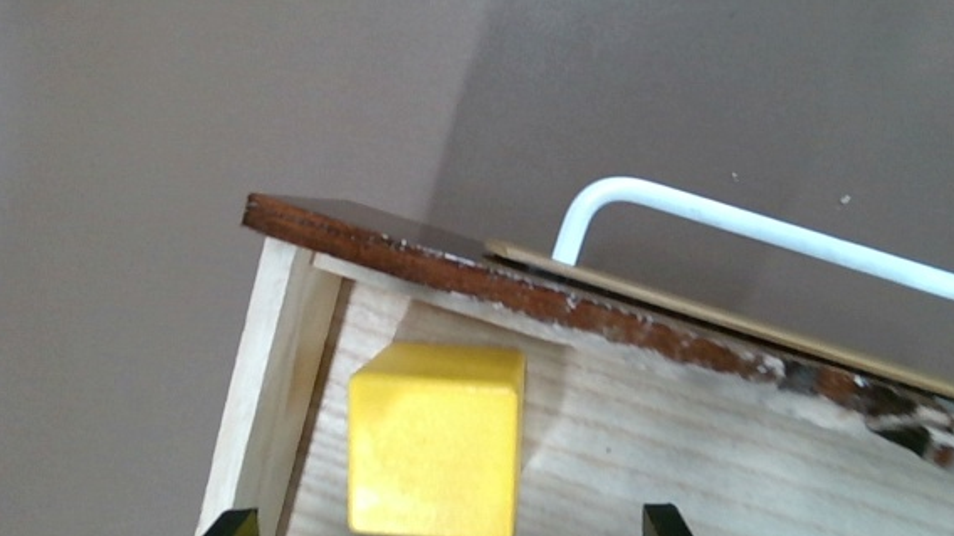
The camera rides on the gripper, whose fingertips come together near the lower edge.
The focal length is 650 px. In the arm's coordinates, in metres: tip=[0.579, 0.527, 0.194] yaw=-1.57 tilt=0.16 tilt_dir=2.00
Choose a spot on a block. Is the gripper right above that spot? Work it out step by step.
Block: at (434, 442)
Spot straight below the gripper: (470, 469)
Gap right in the image ~ -0.011 m
Gap up in the image ~ 0.008 m
Image right, in the arm's axes = (cos(yaw), sin(yaw)) = (cos(-1.57), sin(-1.57)) = (0.001, -1.000)
Image up, in the arm's axes = (-sin(yaw), cos(yaw)) = (1.000, 0.001)
Move = gap right * image right + gap up * image up = -0.011 * (0.001, -1.000) + 0.008 * (1.000, 0.001) = (0.008, 0.011) m
Target = tip + move = (0.579, 0.527) + (0.008, 0.011) = (0.587, 0.538) m
Length of the move = sqrt(0.008**2 + 0.011**2) = 0.014 m
Lined up (within 0.02 m)? 0.014 < 0.02, so yes
